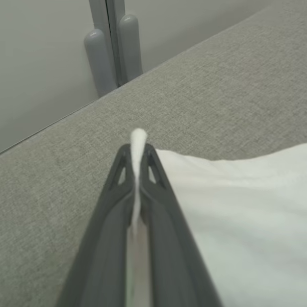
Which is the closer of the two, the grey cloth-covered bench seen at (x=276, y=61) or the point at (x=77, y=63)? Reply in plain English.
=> Of the grey cloth-covered bench seen at (x=276, y=61) and the point at (x=77, y=63), the one in front from the camera's view is the grey cloth-covered bench seen at (x=276, y=61).
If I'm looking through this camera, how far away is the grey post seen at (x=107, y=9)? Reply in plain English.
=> In this image, the depth of the grey post seen at (x=107, y=9) is roughly 0.369 meters.
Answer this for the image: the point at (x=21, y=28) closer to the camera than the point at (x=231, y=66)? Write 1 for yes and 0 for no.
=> 0
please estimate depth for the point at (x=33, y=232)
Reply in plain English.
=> Along the camera's viewing axis, the point at (x=33, y=232) is 0.126 meters out.
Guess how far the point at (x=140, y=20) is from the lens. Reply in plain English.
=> Looking through the camera, the point at (x=140, y=20) is about 0.417 meters away.
